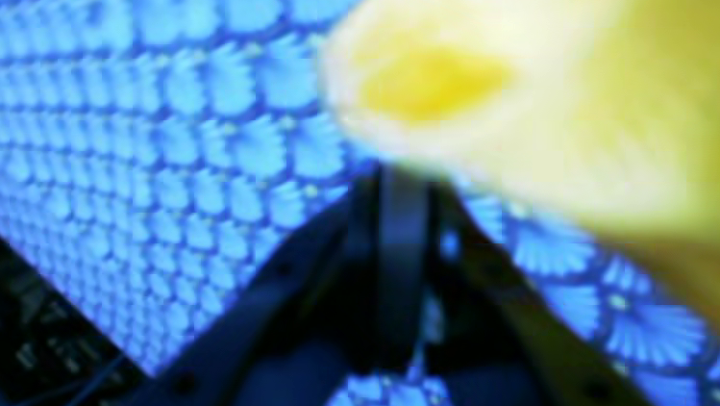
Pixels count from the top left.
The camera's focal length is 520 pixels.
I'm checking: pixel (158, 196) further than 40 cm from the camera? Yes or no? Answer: No.
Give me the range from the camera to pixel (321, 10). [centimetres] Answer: 14.6 cm.
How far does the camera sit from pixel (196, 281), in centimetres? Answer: 30.3 cm.
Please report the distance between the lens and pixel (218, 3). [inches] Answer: 6.7 in.
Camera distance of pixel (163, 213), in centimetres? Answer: 28.1 cm.
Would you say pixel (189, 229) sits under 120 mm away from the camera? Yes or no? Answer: No.
